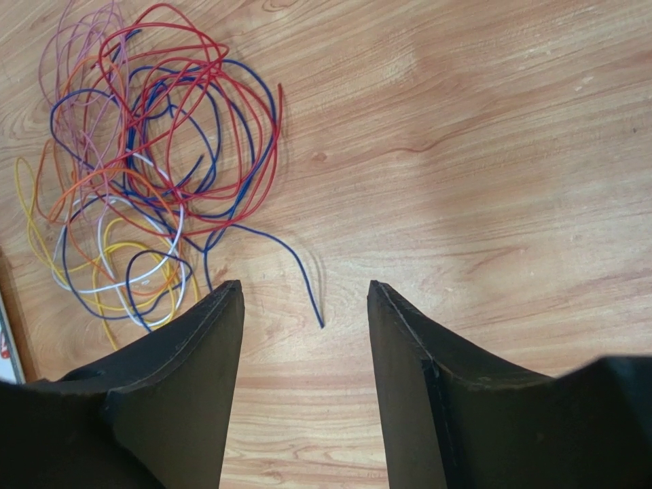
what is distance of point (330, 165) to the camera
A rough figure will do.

It's about 258 millimetres away.

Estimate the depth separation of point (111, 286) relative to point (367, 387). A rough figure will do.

Approximately 83 millimetres.

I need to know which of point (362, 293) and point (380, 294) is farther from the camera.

Probably point (362, 293).

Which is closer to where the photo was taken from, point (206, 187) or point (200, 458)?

Point (200, 458) is closer.

